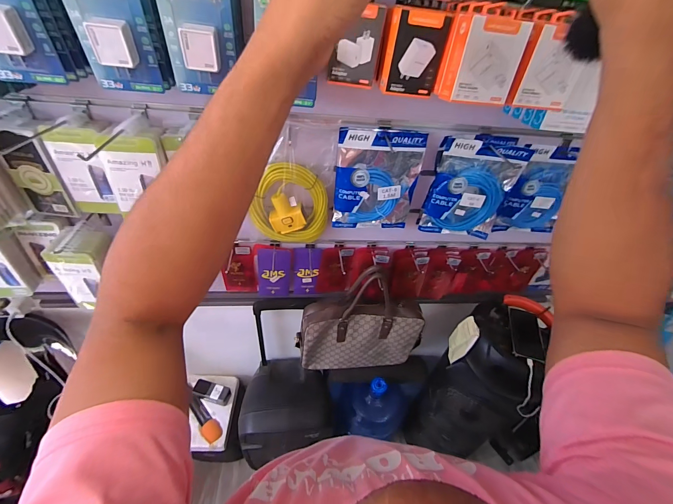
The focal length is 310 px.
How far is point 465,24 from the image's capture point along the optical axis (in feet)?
1.238

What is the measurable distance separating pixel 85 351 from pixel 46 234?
609mm

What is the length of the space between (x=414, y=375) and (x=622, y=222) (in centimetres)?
111.0

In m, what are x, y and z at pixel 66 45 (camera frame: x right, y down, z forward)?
(-0.362, -0.277, 0.414)

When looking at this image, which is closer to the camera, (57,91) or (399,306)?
(57,91)

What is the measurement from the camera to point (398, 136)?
60.4 centimetres

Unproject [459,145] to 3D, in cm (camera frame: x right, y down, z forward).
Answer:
(24.5, -21.2, 61.3)

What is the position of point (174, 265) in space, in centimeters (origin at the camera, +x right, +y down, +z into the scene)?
(-12.5, 1.0, 23.9)

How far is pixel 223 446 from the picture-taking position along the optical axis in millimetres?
1027

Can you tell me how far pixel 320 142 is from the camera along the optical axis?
1.995 feet

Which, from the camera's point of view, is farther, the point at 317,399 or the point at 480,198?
the point at 317,399

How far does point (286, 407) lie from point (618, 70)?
108.7 cm

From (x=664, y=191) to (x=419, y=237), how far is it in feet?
1.980

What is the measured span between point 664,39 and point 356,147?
0.462 meters

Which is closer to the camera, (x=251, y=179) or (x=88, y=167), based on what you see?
(x=251, y=179)

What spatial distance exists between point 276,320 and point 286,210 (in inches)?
19.69

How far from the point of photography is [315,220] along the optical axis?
70.9 cm

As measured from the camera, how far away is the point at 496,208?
692 mm

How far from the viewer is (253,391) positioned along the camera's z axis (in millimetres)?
1050

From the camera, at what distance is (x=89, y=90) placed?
0.553 metres

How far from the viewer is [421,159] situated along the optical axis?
0.636 meters

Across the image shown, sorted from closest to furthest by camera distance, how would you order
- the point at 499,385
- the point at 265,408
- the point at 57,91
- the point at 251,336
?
the point at 57,91
the point at 499,385
the point at 265,408
the point at 251,336

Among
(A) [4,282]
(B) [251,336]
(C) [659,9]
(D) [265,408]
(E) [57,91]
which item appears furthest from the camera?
(B) [251,336]
